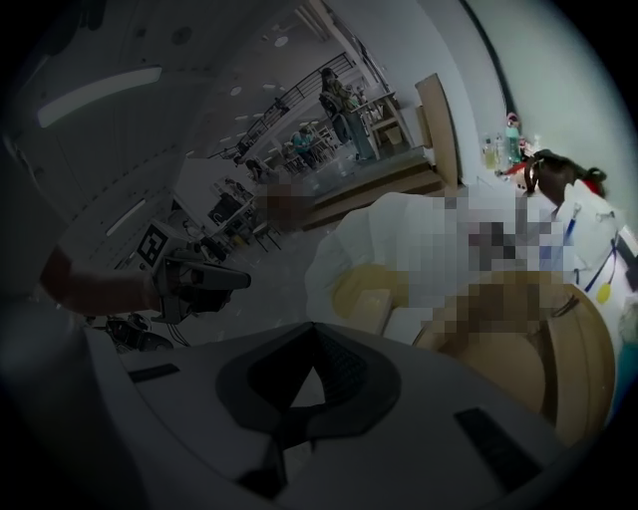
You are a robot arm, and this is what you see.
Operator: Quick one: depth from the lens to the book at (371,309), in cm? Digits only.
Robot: 57.6
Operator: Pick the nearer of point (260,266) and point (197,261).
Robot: point (197,261)
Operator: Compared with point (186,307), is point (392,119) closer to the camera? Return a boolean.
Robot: False
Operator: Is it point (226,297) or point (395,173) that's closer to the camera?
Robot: point (226,297)
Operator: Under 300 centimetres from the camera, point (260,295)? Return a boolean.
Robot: True
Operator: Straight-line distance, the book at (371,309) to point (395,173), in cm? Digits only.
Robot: 169.0
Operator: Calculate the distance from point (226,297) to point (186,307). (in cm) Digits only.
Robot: 7.2
